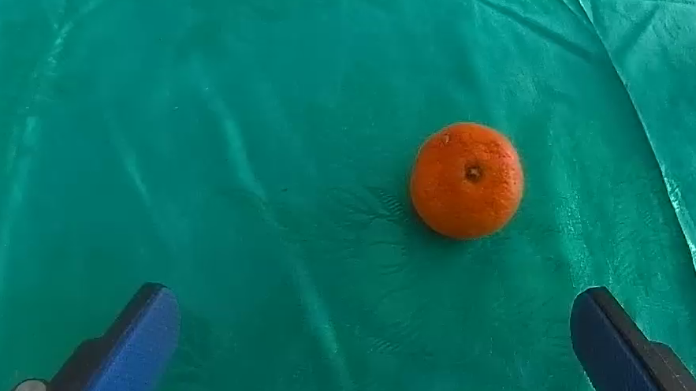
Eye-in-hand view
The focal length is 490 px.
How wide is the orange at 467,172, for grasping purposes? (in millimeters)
31 mm

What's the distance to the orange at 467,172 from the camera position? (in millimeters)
128 mm

